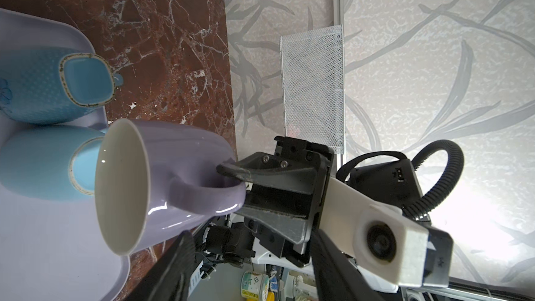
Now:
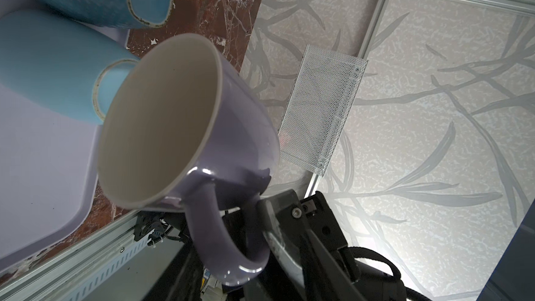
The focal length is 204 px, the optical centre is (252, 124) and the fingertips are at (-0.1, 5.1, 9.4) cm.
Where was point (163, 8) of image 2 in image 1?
[107, 86]
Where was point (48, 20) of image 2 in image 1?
[30, 135]
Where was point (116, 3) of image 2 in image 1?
[63, 103]
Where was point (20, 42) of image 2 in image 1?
[16, 161]
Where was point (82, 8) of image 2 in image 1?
[47, 116]
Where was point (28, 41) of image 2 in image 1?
[20, 157]
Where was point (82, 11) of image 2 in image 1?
[49, 118]
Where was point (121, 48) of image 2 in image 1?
[87, 131]
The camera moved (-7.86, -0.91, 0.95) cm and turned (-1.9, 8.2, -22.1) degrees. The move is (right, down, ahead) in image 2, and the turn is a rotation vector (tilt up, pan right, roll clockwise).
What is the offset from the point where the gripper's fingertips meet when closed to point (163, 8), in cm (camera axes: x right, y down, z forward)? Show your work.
Match in image 1: (107, 86)
Lens distortion: small
Without the rotation = (107, 86) rotated by (1.9, -8.2, 22.1) degrees = (87, 10)
Disparity in x = 87 − 163 = -76 px
Pixels from centre = 87 − 252 = -165 px
Depth = (focal length × move right − pixels from centre × move ahead) / disparity = (204 × (-7.86) − (-165) × 0.95) / (-76) = (-1603.44 − (-156.75)) / (-76) = -1446.69 / (-76) = 19.0 cm
Right of the camera ≈ -8.3 cm
Down from the camera ≈ -10.1 cm
Offset = (right, down, depth) − fingertips = (-8.3, -10.1, 19.0) − (-0.1, 5.1, 9.4) = (-8.2, -15.2, 9.6) cm
Between the fingers? no
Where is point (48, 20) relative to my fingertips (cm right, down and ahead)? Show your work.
Match in image 1: (30, 135)
Lens distortion: small
Without the rotation = (30, 135) rotated by (1.9, -8.2, 22.1) degrees = (-30, 22)
Disparity in x = -30 − 48 = -78 px
Pixels from centre = -30 − 252 = -282 px
Depth = (focal length × move right − pixels from centre × move ahead) / disparity = (204 × (-7.86) − (-282) × 0.95) / (-78) = (-1603.44 − (-267.9)) / (-78) = -1335.54 / (-78) = 17.1 cm
Right of the camera ≈ -17.2 cm
Down from the camera ≈ -8.2 cm
Offset = (right, down, depth) − fingertips = (-17.2, -8.2, 17.1) − (-0.1, 5.1, 9.4) = (-17.1, -13.3, 7.7) cm
Between the fingers? no
